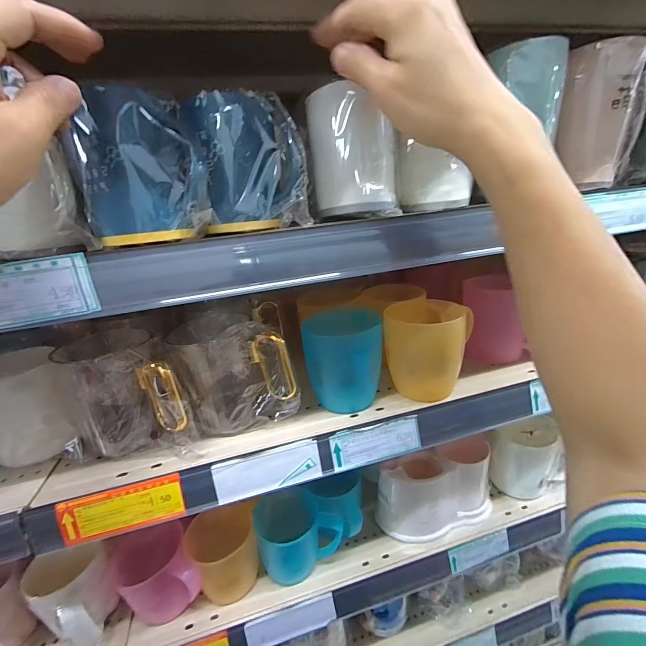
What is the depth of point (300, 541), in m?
0.420
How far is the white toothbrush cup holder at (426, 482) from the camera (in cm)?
48.5
